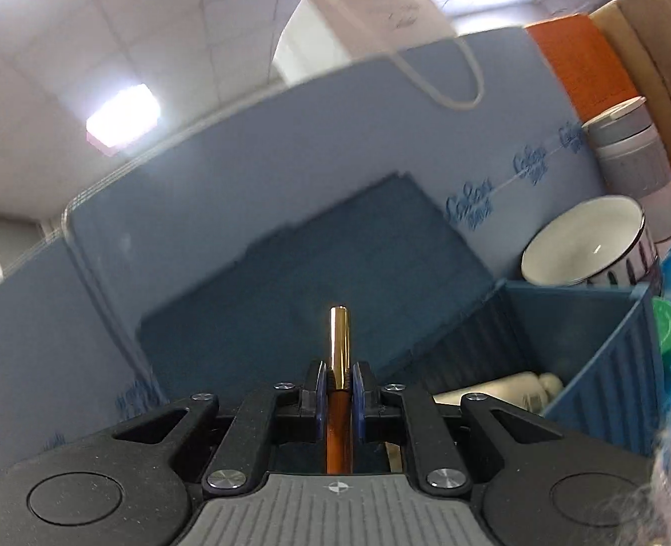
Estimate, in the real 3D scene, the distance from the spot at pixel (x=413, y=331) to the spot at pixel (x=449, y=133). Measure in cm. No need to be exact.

About 16 centimeters.

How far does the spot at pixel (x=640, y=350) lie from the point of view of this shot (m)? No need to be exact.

It's 0.11 meters away.

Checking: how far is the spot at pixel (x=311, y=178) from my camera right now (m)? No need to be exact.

0.23 meters, roughly.

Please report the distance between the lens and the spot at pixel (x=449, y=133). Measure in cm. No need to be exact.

About 26 centimeters.

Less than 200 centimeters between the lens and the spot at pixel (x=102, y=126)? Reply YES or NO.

NO.

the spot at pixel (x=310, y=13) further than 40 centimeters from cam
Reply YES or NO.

NO.

